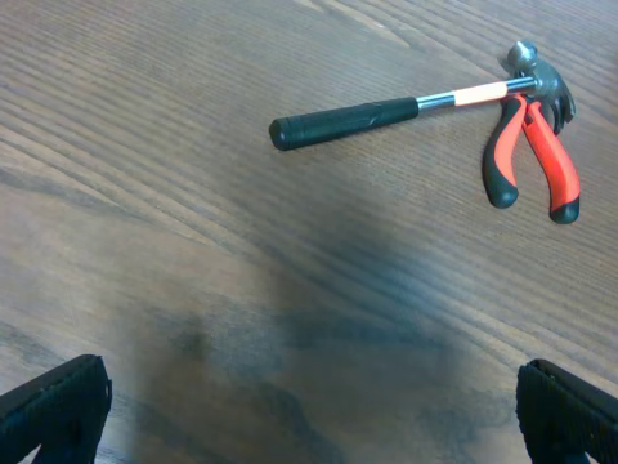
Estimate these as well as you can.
1. How far off is the point at column 219, row 227 from whoever took this picture?
195 millimetres.
2. distance from camera to the point at column 122, row 342?
167 millimetres.
3. Give me the direct distance from the point at column 371, row 264 to the point at column 122, row 342.
112 millimetres.
4. Does the point at column 183, row 404 appear closer to the camera than the point at column 198, row 53 in this picture? Write 1 for yes and 0 for no.
1
5. The point at column 573, row 101 closer than 500 millimetres to the lens? Write 1 for yes and 0 for no.
1
6. Depth to the point at column 614, row 249, please.
224 millimetres.
7. What's the camera depth reading for the point at column 371, row 264?
198 millimetres.
